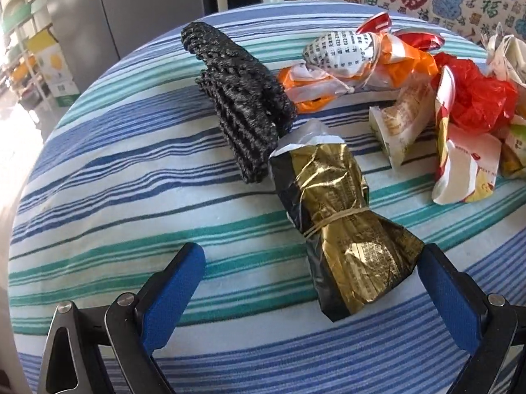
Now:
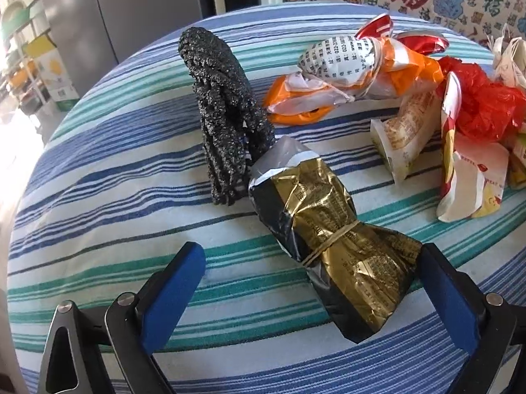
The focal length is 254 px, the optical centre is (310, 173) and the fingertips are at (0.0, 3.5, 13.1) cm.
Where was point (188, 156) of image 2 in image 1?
[195, 141]
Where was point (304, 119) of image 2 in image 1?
[307, 107]
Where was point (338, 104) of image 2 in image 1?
[339, 94]
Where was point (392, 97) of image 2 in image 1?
[389, 89]
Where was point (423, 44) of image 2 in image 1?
[420, 41]
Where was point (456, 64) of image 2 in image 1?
[450, 60]
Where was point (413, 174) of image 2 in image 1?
[409, 160]
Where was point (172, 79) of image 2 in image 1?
[177, 71]
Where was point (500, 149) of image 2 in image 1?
[493, 140]
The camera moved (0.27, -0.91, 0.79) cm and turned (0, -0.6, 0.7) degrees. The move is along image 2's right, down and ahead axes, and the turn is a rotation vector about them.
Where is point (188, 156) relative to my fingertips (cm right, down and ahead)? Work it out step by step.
In image 1: (195, 141)
Lens distortion: too large to triangulate
Depth ≈ 14.0 cm
Right of the camera ≈ -7.3 cm
Down from the camera ≈ -1.0 cm
Offset = (right, down, depth) - fingertips = (-7.3, -1.0, 14.0) - (0.0, 3.5, 13.1) = (-7.3, -4.5, 0.9) cm
Between the fingers? no
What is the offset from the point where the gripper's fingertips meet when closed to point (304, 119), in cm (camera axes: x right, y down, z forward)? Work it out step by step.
In image 1: (307, 107)
Lens distortion: small
Without the rotation = (307, 107) rotated by (0, 0.6, -0.7) degrees = (309, 107)
Disparity in y = 107 - 119 = -12 px
Pixels from centre = 107 - 173 = -66 px
Depth = (focal length × move down - pixels from centre × move ahead) / disparity = (254 × (-0.91) - (-66) × 0.79) / (-12) = (-231.14 - (-52.14)) / (-12) = -179 / (-12) = 14.9 cm
Right of the camera = (x - centre x) × depth / focal length = (304 - 310) × 14.9 / 254 = -0.4 cm
Down from the camera = (y - centre y) × depth / focal length = (119 - 173) × 14.9 / 254 = -3.2 cm
Offset = (right, down, depth) - fingertips = (-0.4, -3.2, 14.9) - (0.0, 3.5, 13.1) = (-0.4, -6.7, 1.8) cm
Between the fingers? no
